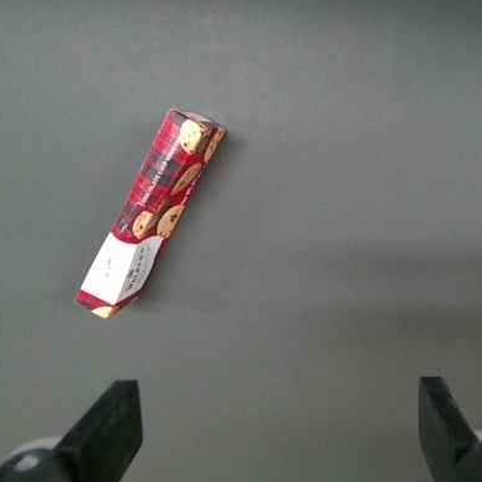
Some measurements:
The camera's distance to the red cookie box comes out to 47.3 centimetres.
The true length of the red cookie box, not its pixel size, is 22.8 centimetres.
